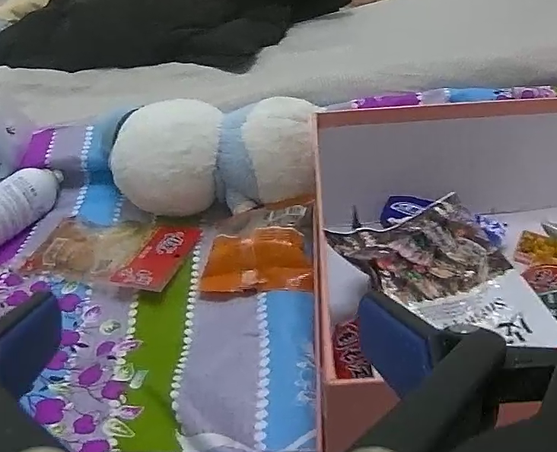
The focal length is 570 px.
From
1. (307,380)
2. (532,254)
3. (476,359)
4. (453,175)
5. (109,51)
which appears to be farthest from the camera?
(109,51)

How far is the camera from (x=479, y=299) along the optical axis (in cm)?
34.3

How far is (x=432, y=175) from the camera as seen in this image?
0.507 meters

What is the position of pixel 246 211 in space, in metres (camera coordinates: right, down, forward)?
(-0.030, -0.014, 0.530)

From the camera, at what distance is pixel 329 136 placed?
489 millimetres

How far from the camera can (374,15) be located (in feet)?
3.122

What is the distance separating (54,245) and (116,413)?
0.222 m

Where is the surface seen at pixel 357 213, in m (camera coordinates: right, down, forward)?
(0.074, -0.012, 0.529)

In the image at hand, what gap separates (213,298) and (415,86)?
408 millimetres

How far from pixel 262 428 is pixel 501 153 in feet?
1.063

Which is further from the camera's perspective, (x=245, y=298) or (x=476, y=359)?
(x=245, y=298)

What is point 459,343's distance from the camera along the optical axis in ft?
0.308

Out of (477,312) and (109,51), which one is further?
(109,51)

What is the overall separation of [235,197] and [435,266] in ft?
0.754

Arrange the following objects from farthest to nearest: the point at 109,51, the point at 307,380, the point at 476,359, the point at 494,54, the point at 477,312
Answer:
the point at 109,51
the point at 494,54
the point at 307,380
the point at 477,312
the point at 476,359

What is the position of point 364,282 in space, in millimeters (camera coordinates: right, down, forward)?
(56, 37, 362)

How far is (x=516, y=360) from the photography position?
91 millimetres

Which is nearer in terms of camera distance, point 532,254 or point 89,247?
point 532,254

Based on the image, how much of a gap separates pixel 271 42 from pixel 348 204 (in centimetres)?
47.3

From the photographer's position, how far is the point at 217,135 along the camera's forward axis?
536mm

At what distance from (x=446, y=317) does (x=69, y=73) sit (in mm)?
692

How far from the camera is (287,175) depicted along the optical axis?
1.680ft

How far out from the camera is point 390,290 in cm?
35.2
